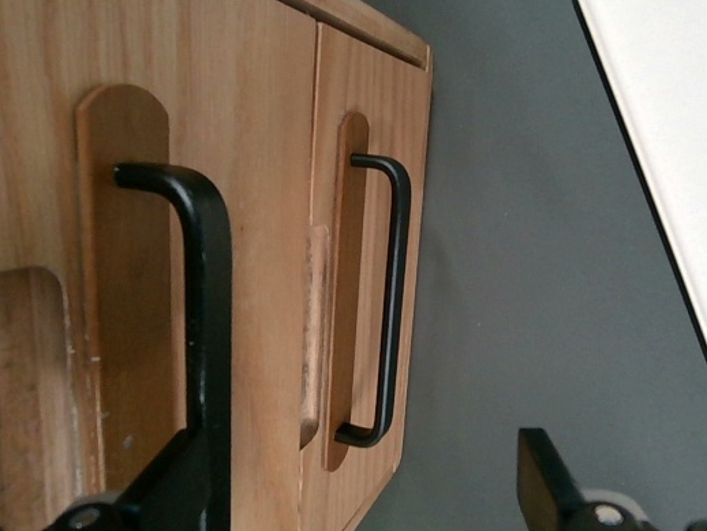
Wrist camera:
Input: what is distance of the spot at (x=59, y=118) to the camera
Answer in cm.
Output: 13.7 cm.
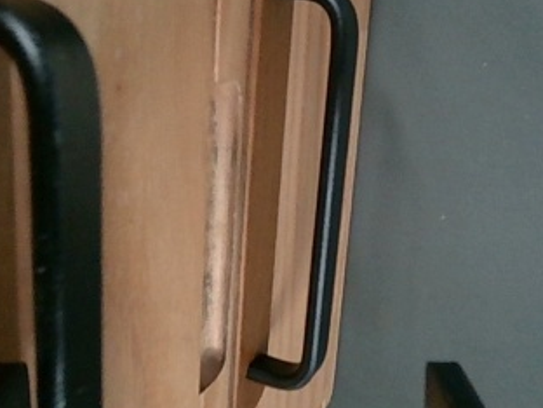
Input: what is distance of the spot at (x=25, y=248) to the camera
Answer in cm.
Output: 15.4 cm.
